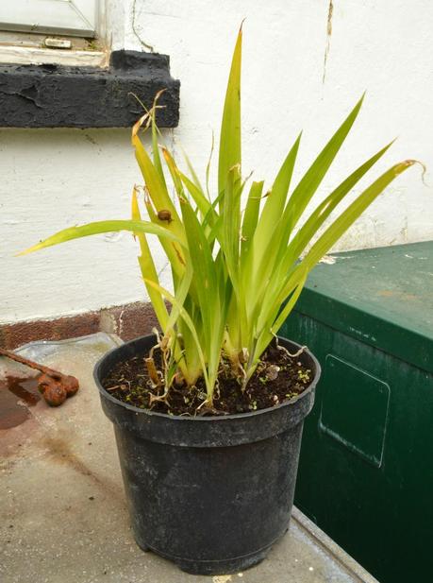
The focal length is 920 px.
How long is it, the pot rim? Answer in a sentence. A ruler laid along the pot rim would read about 20.0cm.
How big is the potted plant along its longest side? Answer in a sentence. Based on the photo, the length of the potted plant is estimated at 53.8cm.
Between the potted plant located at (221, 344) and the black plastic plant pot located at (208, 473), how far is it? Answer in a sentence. A string stretched from the black plastic plant pot located at (208, 473) to the potted plant located at (221, 344) would measure 12.8cm.
